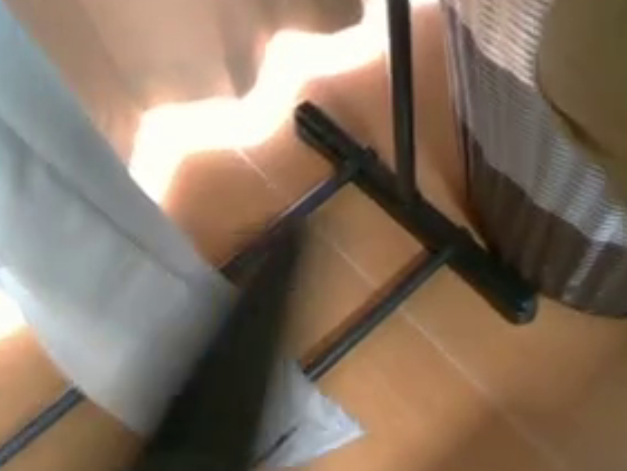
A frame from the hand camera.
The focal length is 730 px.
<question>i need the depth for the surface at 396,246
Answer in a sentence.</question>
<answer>The depth of the surface at 396,246 is 83.0 cm.</answer>
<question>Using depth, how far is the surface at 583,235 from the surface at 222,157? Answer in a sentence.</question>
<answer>Between the surface at 583,235 and the surface at 222,157, the distance is 44.6 cm.</answer>
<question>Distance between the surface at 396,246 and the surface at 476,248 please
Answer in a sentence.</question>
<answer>The distance separating the surface at 396,246 and the surface at 476,248 is roughly 9.3 cm.</answer>
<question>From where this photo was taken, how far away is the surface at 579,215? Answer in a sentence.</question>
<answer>Measured from the camera, the surface at 579,215 is 62.3 cm away.</answer>
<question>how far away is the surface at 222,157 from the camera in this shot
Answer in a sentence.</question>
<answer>The scene depth at the surface at 222,157 is 89.8 cm.</answer>
